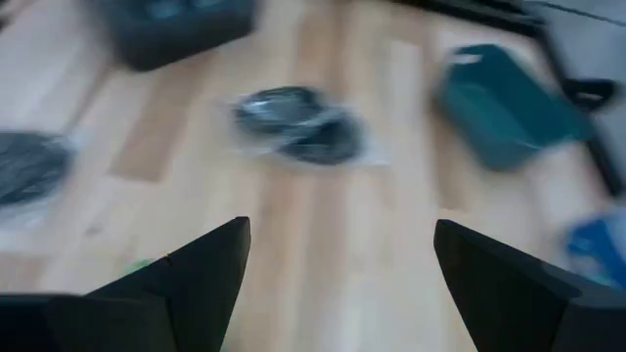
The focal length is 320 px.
* **lateral gap from the gripper to the teal container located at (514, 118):** 24.6 centimetres right
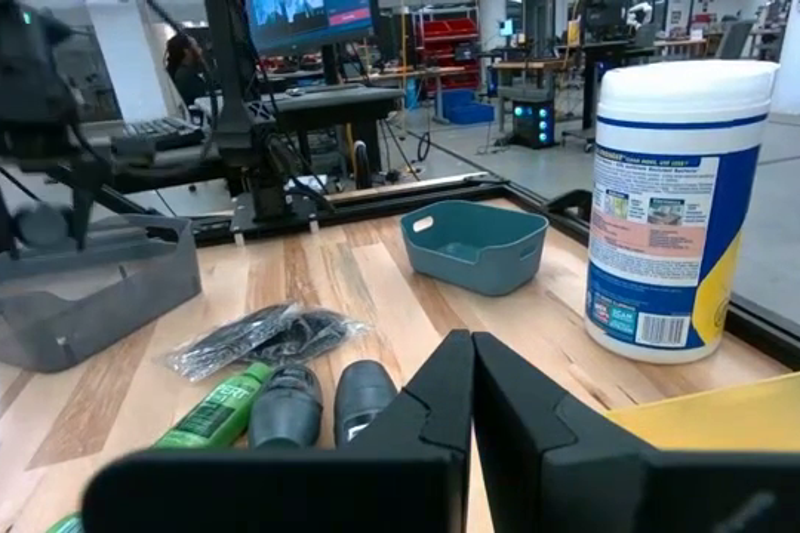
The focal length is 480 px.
* **lateral gap from the gripper to the green mini bottle located at (209, 428):** 15.0 centimetres left
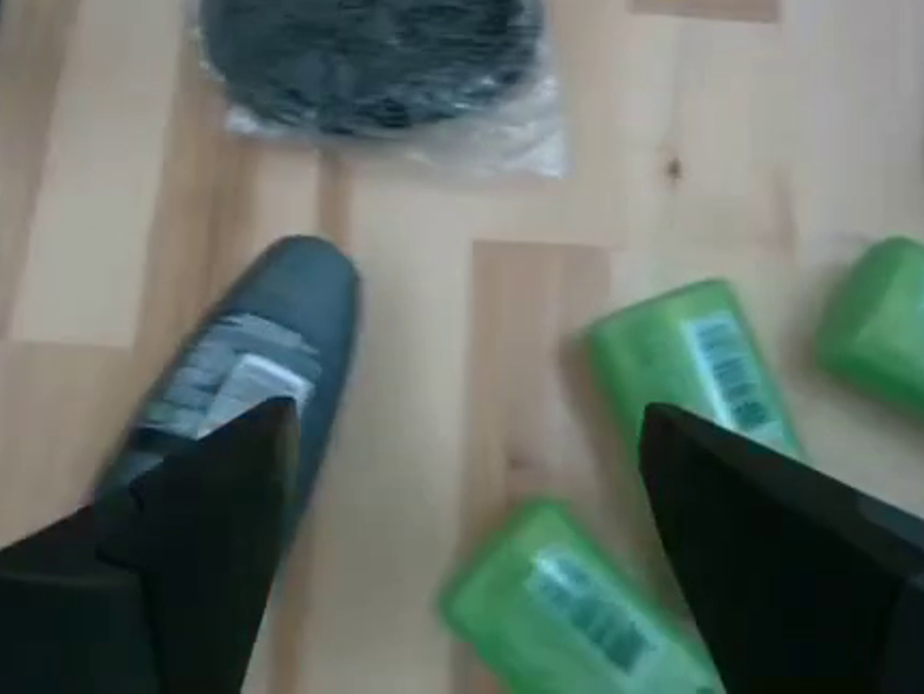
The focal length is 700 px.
* **lateral gap from the gripper to the bright green mini bottle located at (673, 347):** 5.1 centimetres right
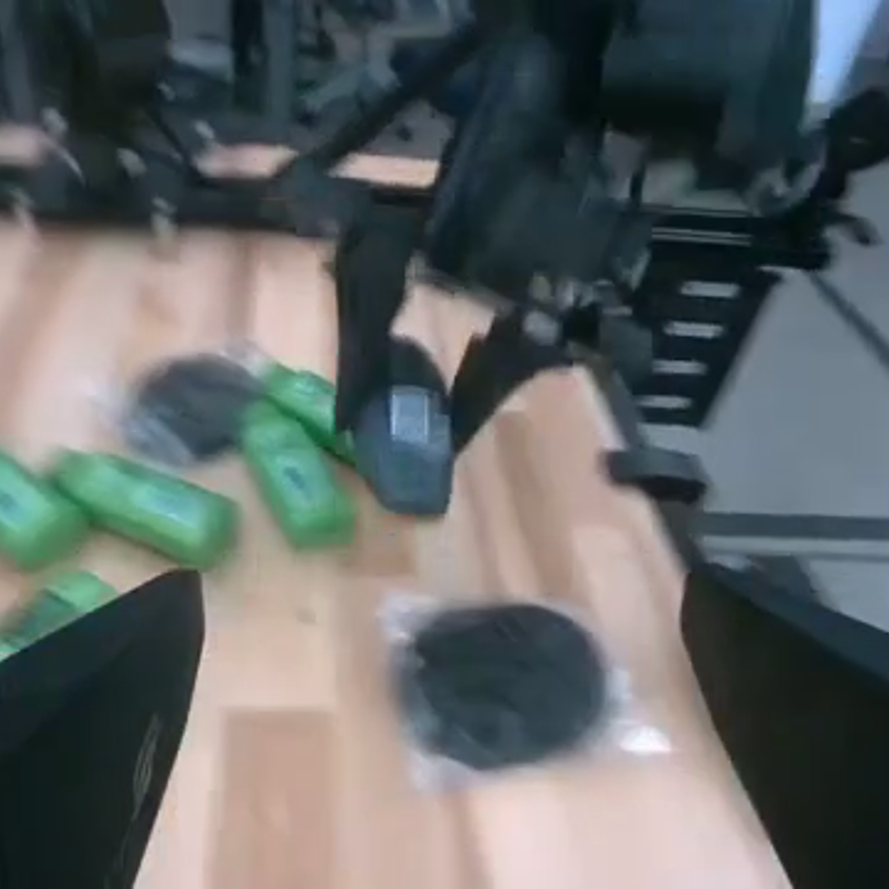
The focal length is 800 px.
* **lateral gap from the gripper to the bright green mini bottle located at (295, 477):** 5.5 centimetres left
